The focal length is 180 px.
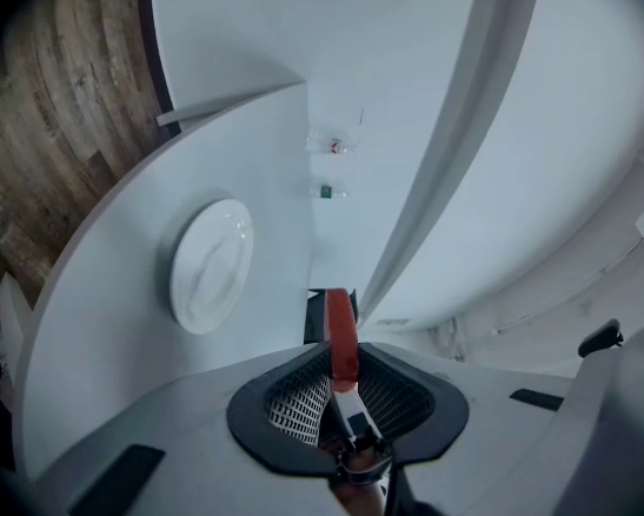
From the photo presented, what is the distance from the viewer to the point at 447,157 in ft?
2.36

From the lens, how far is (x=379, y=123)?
0.66 metres

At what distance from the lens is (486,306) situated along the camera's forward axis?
186.7 centimetres

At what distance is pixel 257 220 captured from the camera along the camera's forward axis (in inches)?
12.91

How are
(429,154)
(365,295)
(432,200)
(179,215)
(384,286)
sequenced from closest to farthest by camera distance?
(179,215)
(429,154)
(432,200)
(384,286)
(365,295)

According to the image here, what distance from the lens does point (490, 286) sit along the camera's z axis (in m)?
1.58

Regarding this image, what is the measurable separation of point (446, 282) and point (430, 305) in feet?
2.32

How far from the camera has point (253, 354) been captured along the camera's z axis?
0.32m

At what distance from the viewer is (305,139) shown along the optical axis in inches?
27.02

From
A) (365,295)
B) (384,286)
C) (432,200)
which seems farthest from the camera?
(365,295)

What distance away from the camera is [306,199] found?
0.87m

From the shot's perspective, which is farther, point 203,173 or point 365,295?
point 365,295

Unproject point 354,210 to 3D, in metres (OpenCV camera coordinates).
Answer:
(0.209, -0.307, 1.104)

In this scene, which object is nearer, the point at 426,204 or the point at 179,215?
the point at 179,215

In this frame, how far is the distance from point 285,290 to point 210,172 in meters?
0.43

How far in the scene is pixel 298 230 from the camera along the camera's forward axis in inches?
28.72

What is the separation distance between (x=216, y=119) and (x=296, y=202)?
0.48 metres

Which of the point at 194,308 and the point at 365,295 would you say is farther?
the point at 365,295

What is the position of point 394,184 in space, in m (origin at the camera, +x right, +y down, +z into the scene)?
(0.407, -0.420, 0.912)

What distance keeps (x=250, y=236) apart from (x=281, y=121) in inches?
12.88

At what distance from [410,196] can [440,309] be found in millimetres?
2073

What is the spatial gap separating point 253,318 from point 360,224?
3.354ft

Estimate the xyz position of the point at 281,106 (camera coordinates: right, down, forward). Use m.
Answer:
(-0.107, -0.374, 0.362)
